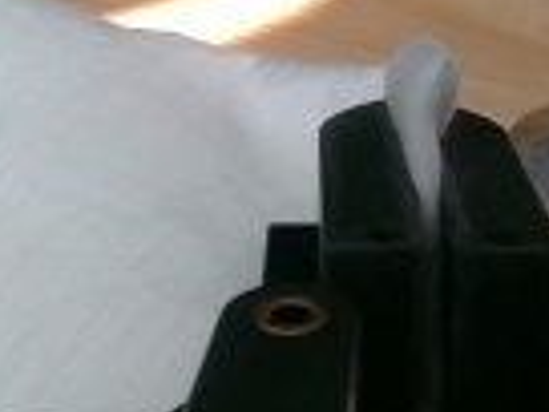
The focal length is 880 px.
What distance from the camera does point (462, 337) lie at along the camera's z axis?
7.8 centimetres

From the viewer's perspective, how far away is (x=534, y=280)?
0.246 feet

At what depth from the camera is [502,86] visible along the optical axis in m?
0.311

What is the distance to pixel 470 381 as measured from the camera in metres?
0.079

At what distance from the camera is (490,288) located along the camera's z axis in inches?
2.99

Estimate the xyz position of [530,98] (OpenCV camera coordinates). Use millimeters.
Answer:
(91, -38, 305)

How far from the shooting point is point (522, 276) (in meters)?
0.075

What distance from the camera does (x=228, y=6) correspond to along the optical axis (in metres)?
0.367

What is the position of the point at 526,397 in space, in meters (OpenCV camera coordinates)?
(0.023, 0.017, 0.078)

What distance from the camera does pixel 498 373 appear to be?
0.078 metres

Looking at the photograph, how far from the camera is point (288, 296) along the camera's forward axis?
0.075 metres

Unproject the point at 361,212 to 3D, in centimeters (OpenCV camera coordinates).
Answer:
(0.8, 0.0, 8.3)
